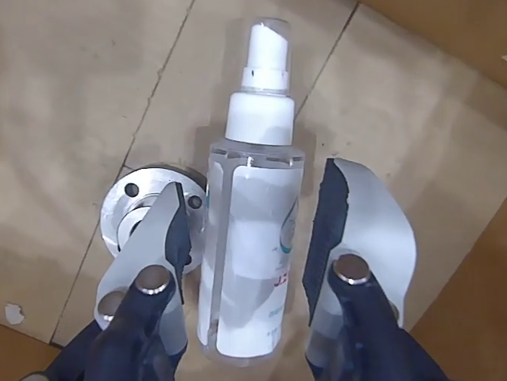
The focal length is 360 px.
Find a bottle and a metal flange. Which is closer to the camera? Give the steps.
Bottle: at (255, 167), depth ≈ 12.6 cm
Metal flange: at (127, 204), depth ≈ 16.5 cm
Comparison: 12.6 < 16.5
Closer to the camera: bottle
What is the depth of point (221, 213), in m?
0.133
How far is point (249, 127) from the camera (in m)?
0.132
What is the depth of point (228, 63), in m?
0.155
